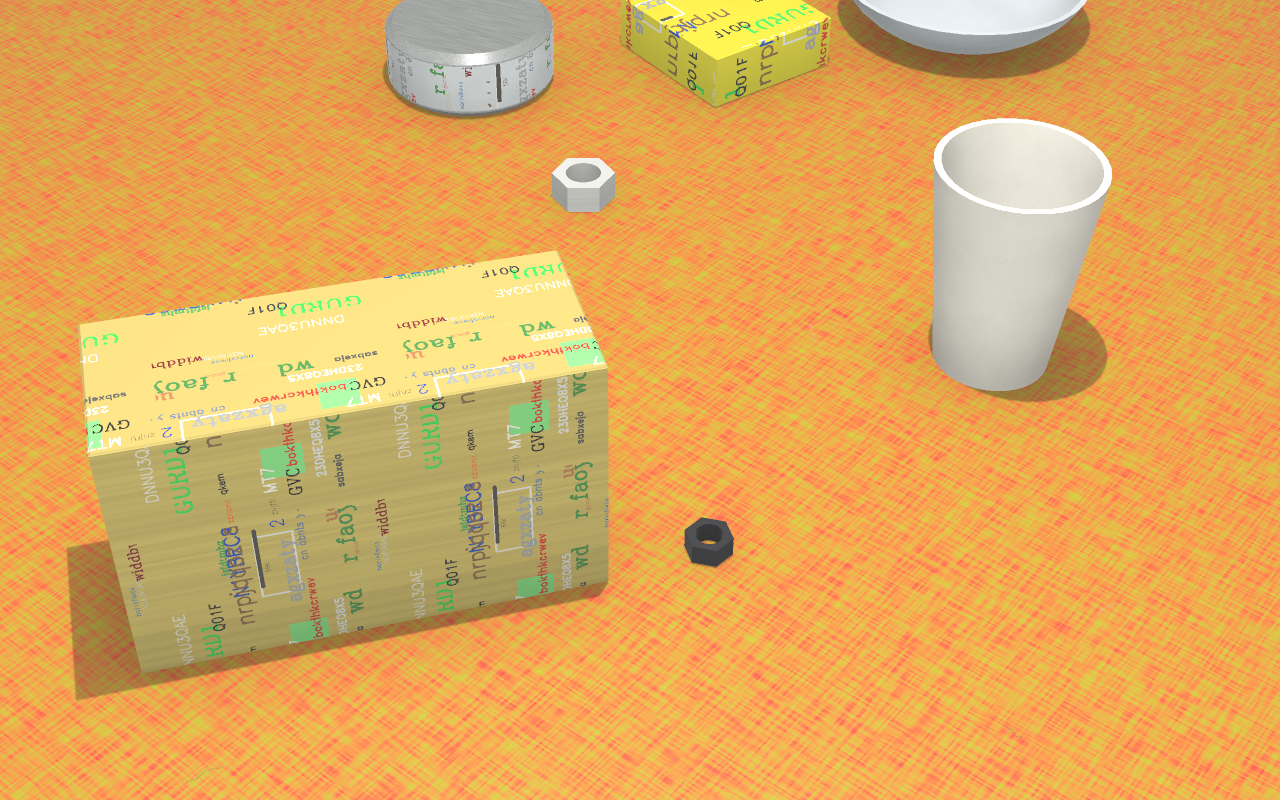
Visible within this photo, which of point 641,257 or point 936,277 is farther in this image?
point 641,257

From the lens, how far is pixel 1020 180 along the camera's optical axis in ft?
2.425

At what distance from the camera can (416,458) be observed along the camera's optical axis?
59.5 centimetres

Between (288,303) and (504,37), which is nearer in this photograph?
(288,303)

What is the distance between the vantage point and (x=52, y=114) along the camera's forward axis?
2.963 feet

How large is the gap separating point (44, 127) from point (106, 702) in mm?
385

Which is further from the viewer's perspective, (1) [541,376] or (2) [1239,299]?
(2) [1239,299]

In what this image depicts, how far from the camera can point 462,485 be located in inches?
23.95

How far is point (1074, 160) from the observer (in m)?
0.721

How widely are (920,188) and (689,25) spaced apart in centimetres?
15.4

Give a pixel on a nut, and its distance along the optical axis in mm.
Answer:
(583, 184), 835 mm

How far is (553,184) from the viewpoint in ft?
2.771

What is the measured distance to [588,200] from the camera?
2.746 feet

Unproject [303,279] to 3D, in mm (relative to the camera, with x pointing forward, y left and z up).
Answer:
(799, 149, 53)

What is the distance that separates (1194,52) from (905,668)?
0.481 m

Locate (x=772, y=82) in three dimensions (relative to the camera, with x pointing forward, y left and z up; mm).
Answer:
(930, -68, 163)

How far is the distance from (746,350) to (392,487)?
8.38 inches

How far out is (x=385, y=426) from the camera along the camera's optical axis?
22.94 inches

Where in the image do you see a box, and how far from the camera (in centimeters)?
(727, 42), 90.9 centimeters
